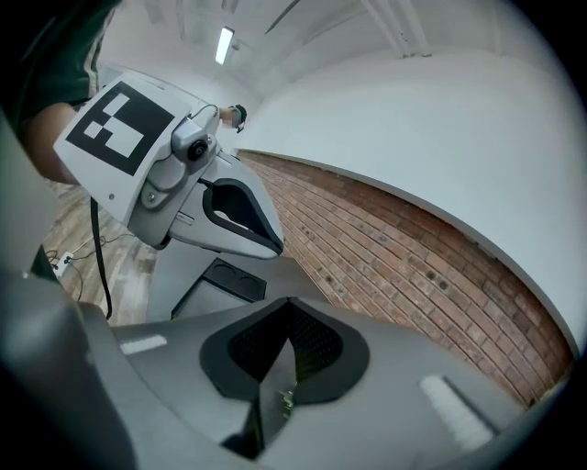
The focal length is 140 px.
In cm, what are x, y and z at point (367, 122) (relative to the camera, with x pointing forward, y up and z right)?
(67.7, 68.2, 47.7)

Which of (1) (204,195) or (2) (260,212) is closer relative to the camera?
(1) (204,195)

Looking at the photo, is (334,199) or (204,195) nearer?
(204,195)

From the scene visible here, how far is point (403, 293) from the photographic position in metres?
0.496

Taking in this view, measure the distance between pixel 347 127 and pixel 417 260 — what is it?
35.94 inches

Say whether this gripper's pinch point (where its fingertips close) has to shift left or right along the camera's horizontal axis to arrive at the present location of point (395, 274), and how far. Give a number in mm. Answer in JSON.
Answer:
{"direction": "right", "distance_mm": 492}

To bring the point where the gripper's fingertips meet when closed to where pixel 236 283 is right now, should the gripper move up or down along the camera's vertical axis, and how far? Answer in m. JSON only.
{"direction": "down", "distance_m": 0.110}

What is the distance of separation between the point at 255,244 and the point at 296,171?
4.300 ft

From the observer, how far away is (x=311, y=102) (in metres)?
1.205

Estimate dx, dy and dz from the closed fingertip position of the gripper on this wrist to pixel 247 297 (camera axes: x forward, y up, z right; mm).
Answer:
(270, -144, -123)

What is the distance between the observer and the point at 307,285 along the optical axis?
0.780m

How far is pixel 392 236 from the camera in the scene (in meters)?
0.598

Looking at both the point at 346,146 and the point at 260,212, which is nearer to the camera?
the point at 260,212

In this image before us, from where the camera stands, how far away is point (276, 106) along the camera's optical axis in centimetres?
200.5

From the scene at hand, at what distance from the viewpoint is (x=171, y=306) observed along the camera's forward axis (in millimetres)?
273

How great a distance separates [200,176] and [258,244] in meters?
0.079

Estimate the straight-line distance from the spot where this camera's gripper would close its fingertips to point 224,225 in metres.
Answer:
0.076

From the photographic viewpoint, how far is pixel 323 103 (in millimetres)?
1046

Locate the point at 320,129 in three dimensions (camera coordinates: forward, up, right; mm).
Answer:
(976, 826, 238)

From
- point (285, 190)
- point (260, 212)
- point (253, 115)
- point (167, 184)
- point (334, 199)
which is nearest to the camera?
point (167, 184)

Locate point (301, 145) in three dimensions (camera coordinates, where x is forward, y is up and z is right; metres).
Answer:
(1.110, 0.754, 0.087)

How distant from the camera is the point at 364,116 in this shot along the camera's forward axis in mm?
697

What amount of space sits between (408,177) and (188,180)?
740 millimetres

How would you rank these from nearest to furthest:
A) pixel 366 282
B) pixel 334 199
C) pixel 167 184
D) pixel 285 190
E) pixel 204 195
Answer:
pixel 167 184 → pixel 204 195 → pixel 366 282 → pixel 334 199 → pixel 285 190

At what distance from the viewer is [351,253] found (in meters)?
0.732

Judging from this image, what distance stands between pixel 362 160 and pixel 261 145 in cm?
164.9

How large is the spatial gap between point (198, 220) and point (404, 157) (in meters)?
0.805
